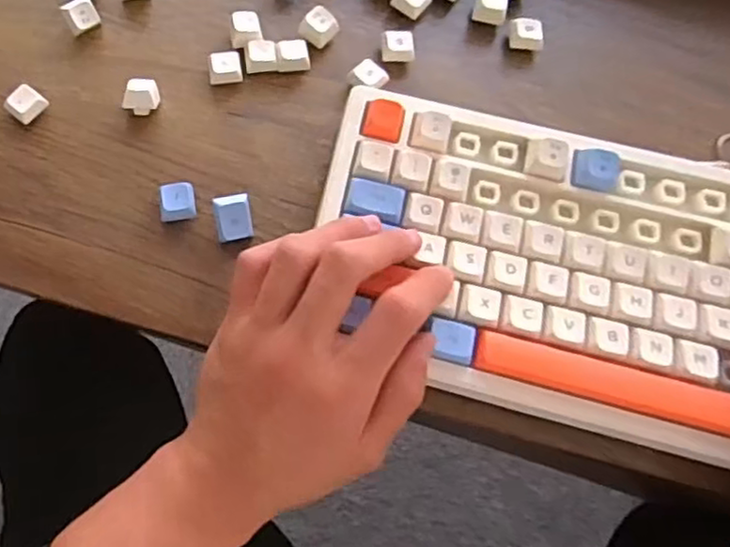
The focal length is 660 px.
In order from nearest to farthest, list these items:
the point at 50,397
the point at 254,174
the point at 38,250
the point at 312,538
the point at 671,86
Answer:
the point at 38,250 → the point at 254,174 → the point at 671,86 → the point at 50,397 → the point at 312,538

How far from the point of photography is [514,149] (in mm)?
347

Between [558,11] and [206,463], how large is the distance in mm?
327

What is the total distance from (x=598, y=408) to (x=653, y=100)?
0.613ft

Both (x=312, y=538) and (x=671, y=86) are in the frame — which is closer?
(x=671, y=86)

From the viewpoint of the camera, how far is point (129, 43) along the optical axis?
35.6cm

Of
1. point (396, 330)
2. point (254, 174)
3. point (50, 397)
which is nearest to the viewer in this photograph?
point (396, 330)

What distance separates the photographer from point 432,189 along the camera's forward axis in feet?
1.081

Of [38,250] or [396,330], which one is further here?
[38,250]

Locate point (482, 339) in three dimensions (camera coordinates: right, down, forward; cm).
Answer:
(4.9, 2.8, 31.6)

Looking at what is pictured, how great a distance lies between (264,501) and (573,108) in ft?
0.889

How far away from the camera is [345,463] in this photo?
0.292 m

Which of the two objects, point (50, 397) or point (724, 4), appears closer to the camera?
point (724, 4)

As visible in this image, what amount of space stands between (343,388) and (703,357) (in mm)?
166

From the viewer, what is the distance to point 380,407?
11.31 inches

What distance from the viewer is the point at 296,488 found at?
29.3 centimetres

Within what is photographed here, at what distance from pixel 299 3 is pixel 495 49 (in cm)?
11.9

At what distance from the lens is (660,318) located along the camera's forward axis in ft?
1.088

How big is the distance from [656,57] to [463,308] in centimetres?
21.0

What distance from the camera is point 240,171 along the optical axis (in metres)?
0.346

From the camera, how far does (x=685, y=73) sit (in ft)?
1.352

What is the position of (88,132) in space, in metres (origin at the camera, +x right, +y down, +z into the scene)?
(-0.151, -0.077, 0.335)

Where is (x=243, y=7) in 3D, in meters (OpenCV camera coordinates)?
(-0.073, -0.161, 0.378)
